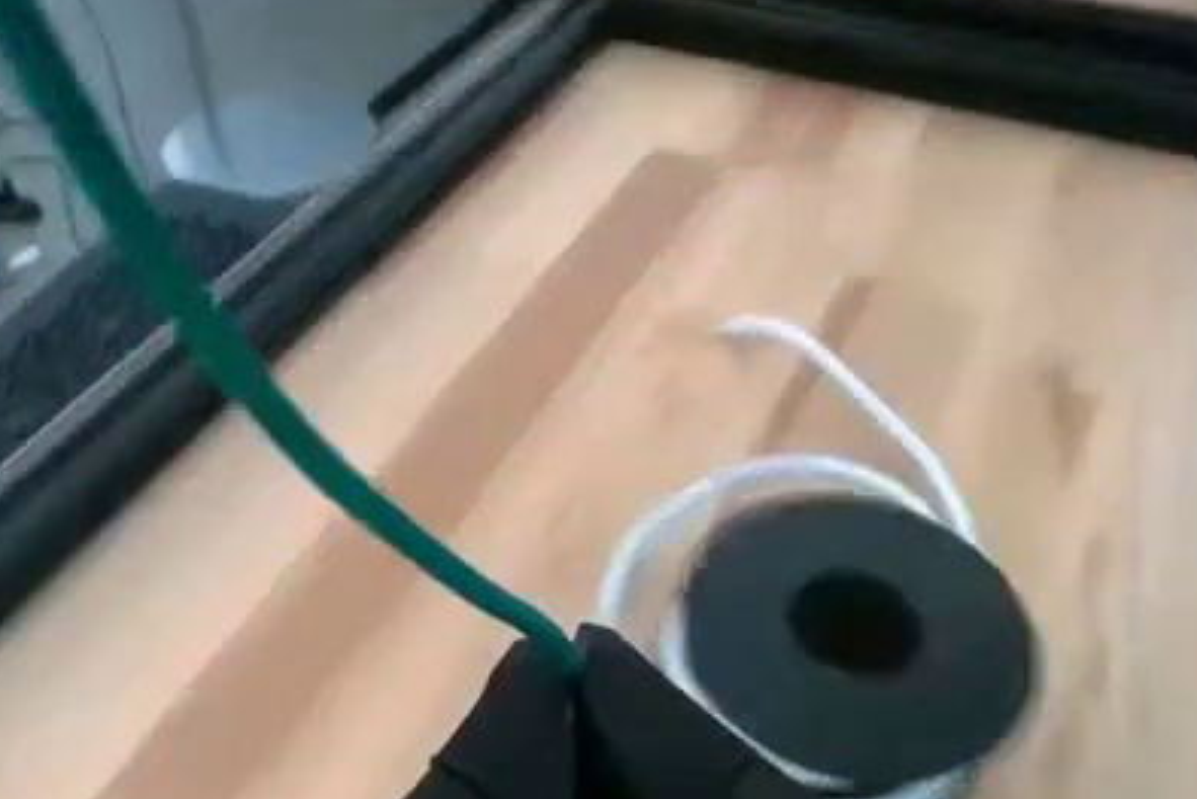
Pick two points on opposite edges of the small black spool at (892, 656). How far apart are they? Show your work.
True size ~ 6.5 cm
Edge pixels: (697, 563), (1017, 716)
Apparent size = sqrt((1017 - 697)**2 + (716 - 563)**2) = 355 px
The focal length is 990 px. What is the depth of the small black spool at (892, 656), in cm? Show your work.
Distance from the camera = focal length * true size / apparent size = 990 * 6.5 / 355 = 18.1 cm
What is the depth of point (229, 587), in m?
0.25
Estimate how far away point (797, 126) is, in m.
0.38
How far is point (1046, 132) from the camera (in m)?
0.37
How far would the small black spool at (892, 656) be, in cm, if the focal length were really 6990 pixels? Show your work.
Distance from the camera = focal length * true size / apparent size = 6990 * 6.5 / 355 = 128.0 cm
